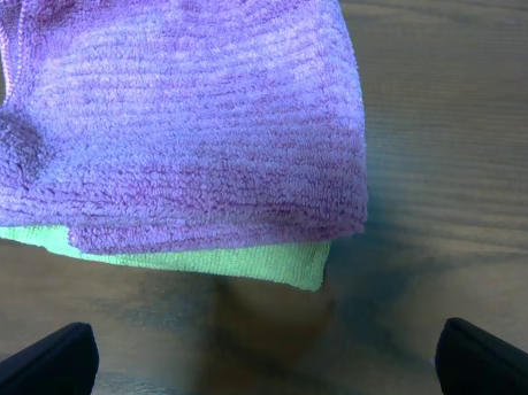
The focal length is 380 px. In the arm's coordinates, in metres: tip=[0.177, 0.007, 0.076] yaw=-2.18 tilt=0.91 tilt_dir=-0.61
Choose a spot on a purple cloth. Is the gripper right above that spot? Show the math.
Purple cloth: pixel (170, 138)
Where the gripper would land: (255, 363)
Error right in the image ≈ -0.035 m
Error up in the image ≈ 0.079 m
Image right, in the arm's axes = (cos(yaw), sin(yaw)) = (cos(-2.18), sin(-2.18)) = (-0.572, -0.820)
Image up, in the arm's axes = (-sin(yaw), cos(yaw)) = (0.820, -0.572)
Move = error right × image right + error up × image up = -0.035 × (-0.572, -0.820) + 0.079 × (0.820, -0.572) = (0.085, -0.016) m
Target = tip + move = (0.177, 0.007) + (0.085, -0.016) = (0.262, -0.009) m
Distance to move = √(0.085² + (-0.016)²) = 0.086 m
Lined up (within 0.02 m)? 0.086 ≥ 0.02, so no
